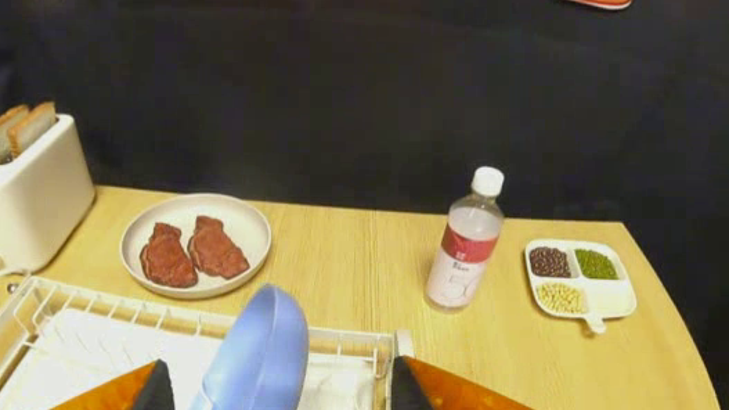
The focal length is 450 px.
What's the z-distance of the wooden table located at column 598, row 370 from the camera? 44.0cm
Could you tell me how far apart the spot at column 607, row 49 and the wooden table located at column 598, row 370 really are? 49.9cm
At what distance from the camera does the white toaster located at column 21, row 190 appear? 40.2cm
